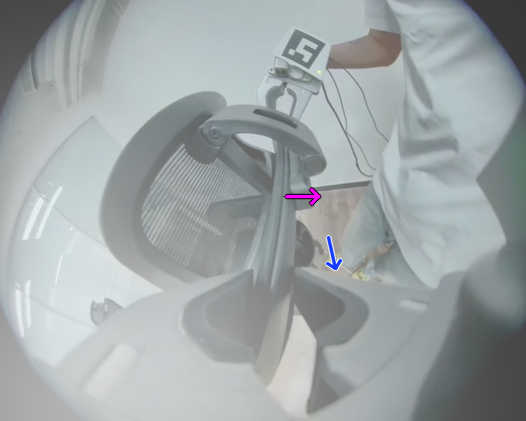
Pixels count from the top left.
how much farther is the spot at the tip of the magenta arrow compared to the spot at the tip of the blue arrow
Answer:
approx. 41.2 centimetres
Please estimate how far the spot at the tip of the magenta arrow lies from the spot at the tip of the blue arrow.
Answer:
approx. 71.1 centimetres
